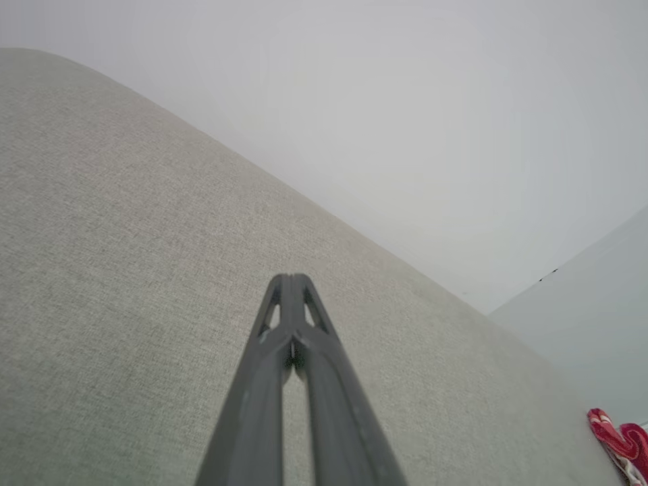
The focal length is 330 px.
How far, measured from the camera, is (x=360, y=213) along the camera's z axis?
0.661 meters

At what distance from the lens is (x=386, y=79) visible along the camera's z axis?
51.7 cm

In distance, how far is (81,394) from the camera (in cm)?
14.3

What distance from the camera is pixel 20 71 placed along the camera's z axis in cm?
26.2

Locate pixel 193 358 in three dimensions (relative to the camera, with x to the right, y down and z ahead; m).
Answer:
(-0.077, 0.068, 0.188)

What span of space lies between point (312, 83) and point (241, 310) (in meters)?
0.417

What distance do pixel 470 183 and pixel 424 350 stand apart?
409 mm

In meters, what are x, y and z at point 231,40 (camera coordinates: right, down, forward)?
(-0.141, -0.308, 0.474)

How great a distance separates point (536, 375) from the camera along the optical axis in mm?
476

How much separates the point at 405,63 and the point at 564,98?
26.7 cm

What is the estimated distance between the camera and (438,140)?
58.1cm

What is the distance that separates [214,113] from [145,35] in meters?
0.150

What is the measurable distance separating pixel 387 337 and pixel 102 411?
9.07 inches

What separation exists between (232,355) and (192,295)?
1.85 inches

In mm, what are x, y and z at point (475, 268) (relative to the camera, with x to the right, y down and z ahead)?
(329, 54, 760)

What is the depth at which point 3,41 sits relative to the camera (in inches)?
17.00

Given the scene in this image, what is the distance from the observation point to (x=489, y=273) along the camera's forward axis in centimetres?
77.1

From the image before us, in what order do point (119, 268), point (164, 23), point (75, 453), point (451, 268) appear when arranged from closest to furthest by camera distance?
point (75, 453) < point (119, 268) < point (164, 23) < point (451, 268)

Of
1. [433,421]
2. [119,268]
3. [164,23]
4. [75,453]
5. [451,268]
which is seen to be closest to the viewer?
[75,453]

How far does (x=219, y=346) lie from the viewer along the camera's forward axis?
203 millimetres

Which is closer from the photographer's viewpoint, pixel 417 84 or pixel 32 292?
pixel 32 292

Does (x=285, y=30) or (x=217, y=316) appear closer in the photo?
(x=217, y=316)
